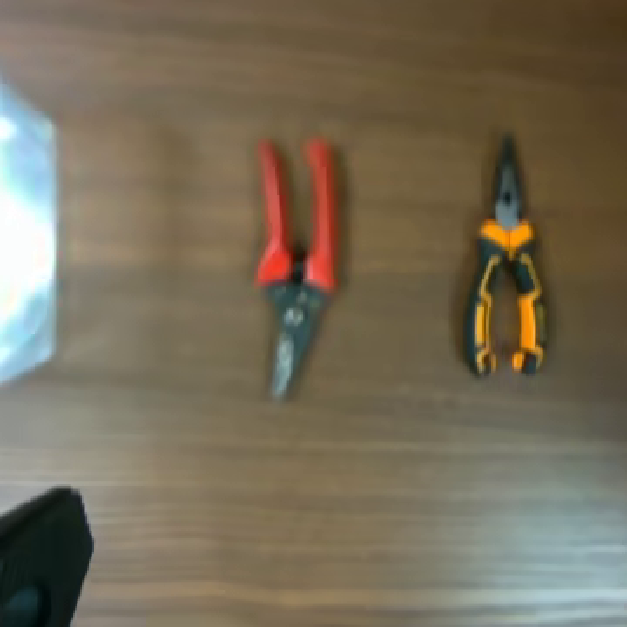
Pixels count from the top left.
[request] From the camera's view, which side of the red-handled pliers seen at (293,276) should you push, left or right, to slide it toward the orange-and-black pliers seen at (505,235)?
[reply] left
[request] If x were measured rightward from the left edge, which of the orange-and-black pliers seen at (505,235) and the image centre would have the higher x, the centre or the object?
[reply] the object
